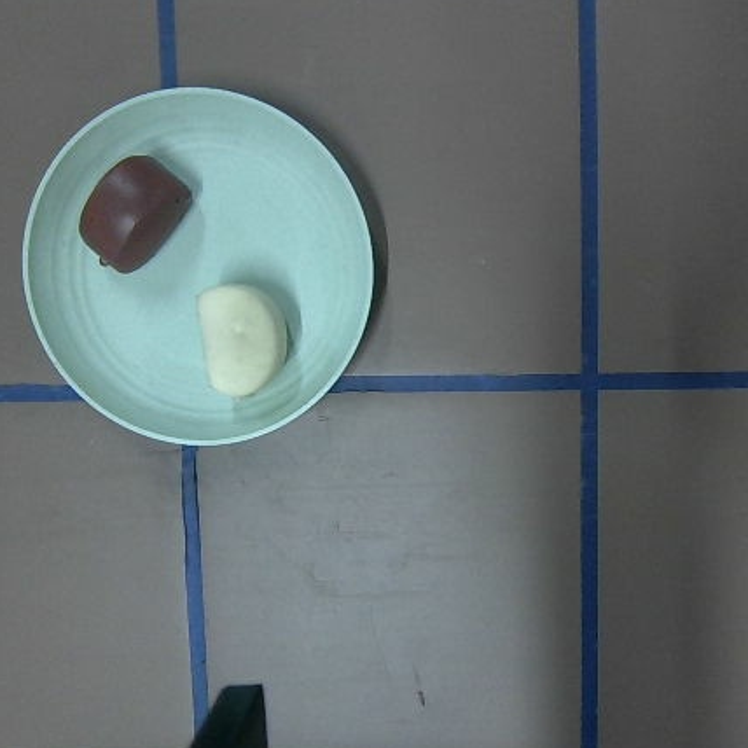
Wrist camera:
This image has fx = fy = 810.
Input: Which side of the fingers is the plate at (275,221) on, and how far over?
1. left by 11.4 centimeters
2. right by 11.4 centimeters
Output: 1.
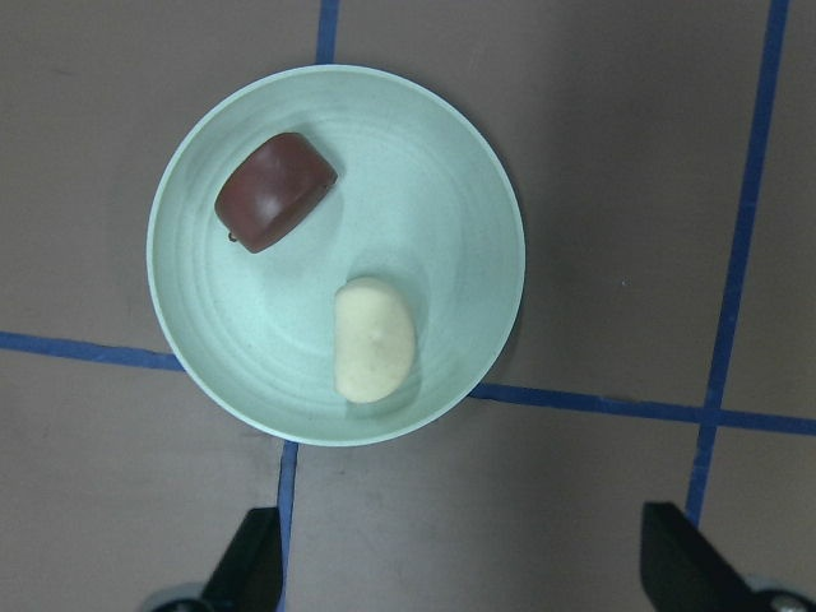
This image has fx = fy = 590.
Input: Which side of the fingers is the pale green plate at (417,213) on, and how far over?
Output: left by 1.0 centimeters
